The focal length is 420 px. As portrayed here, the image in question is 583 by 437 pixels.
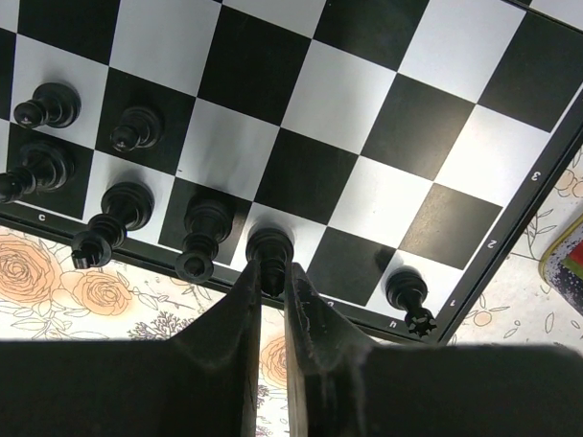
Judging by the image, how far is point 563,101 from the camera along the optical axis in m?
0.150

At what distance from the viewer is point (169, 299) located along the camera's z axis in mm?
203

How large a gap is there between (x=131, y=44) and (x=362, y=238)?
0.367 feet

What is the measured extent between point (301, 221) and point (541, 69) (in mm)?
100

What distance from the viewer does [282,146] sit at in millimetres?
154

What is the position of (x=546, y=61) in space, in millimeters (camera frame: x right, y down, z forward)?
(87, -54, 144)

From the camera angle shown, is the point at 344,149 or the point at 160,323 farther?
the point at 160,323

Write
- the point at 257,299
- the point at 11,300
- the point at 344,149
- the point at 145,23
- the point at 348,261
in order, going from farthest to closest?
the point at 11,300, the point at 348,261, the point at 344,149, the point at 145,23, the point at 257,299

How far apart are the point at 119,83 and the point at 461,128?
0.124m

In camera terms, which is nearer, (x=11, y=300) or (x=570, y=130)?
(x=570, y=130)

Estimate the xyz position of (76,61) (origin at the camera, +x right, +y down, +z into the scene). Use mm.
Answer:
(-74, -54, 139)

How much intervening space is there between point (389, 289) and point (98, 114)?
135 millimetres

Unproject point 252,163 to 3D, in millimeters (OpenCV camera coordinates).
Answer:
(-15, -21, 157)

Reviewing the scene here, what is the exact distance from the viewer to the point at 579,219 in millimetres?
188

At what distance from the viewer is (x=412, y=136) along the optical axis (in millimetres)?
154

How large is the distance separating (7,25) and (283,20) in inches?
3.64

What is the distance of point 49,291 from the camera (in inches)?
7.86

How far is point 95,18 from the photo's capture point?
0.440ft

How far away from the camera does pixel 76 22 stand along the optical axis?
0.134m

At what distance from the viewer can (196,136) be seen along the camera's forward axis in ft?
0.497

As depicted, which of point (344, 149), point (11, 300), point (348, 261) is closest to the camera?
point (344, 149)

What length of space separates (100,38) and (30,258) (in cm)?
11.3

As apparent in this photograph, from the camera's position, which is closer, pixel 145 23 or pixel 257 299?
pixel 257 299
